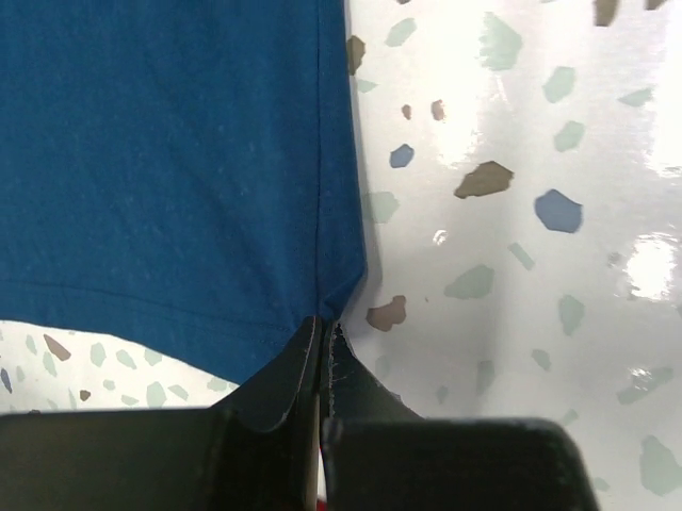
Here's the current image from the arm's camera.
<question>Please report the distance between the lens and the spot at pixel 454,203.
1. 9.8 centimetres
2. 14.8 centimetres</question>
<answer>2</answer>
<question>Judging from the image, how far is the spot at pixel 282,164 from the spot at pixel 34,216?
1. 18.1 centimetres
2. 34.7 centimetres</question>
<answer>1</answer>
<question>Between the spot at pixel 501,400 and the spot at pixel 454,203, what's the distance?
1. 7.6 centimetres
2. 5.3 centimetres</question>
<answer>1</answer>
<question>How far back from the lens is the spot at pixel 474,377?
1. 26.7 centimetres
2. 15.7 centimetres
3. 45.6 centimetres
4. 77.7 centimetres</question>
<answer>2</answer>
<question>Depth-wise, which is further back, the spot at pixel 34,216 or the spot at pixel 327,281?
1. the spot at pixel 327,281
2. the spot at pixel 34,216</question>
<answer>2</answer>
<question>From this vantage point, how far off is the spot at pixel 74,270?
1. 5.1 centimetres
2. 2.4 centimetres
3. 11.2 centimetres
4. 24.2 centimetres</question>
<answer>4</answer>
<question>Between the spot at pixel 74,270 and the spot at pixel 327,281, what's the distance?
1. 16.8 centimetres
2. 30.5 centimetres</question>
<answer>1</answer>
